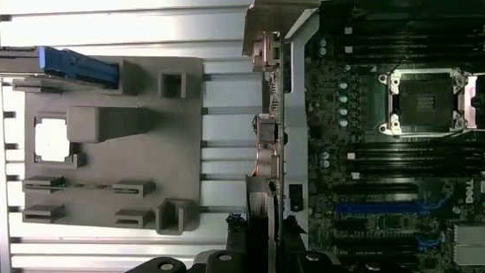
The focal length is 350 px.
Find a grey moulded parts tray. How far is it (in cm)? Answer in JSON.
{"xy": [112, 155], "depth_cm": 42.1}
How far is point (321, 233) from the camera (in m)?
0.395
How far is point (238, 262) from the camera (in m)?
0.105
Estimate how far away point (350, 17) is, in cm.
37.0
